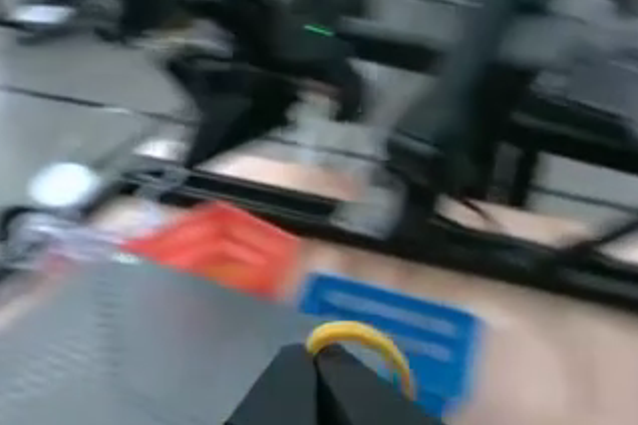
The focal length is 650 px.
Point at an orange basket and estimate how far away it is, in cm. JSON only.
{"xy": [219, 245], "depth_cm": 70.9}
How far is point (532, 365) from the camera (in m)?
0.583
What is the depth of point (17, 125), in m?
3.304
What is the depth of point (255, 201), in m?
0.811
